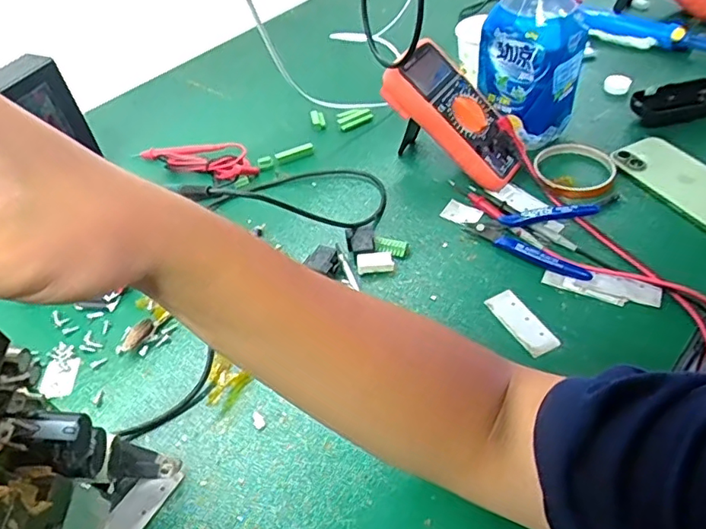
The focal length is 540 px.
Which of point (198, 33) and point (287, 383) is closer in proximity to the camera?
point (287, 383)

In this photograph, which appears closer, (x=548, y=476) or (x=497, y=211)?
(x=548, y=476)

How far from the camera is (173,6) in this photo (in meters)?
0.515

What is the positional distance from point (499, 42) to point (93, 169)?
490 millimetres

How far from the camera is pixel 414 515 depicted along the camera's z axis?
36.8 cm

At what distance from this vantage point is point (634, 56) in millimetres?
788

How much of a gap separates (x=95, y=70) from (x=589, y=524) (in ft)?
2.022

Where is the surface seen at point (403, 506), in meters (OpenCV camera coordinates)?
(0.035, 0.165, 0.372)

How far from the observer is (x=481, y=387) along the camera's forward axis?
31.9 cm

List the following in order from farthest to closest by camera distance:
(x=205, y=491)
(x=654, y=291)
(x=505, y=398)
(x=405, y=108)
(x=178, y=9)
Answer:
(x=405, y=108), (x=178, y=9), (x=654, y=291), (x=205, y=491), (x=505, y=398)

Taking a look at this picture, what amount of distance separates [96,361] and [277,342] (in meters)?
0.302

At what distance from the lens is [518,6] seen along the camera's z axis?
609 millimetres

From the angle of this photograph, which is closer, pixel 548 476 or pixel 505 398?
pixel 548 476

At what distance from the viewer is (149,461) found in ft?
1.283

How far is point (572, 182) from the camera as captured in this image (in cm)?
57.3

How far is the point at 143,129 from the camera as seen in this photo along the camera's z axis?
0.851 meters

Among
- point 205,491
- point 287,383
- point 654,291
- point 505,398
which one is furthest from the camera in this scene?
point 654,291

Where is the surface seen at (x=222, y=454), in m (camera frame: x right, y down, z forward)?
(-0.098, 0.144, 0.411)

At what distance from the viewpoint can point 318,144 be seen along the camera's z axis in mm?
685

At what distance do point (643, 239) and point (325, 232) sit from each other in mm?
314

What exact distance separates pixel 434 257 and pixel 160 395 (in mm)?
278

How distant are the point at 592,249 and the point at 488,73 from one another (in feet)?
0.736

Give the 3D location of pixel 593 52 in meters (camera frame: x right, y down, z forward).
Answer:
(0.344, -0.303, 0.778)
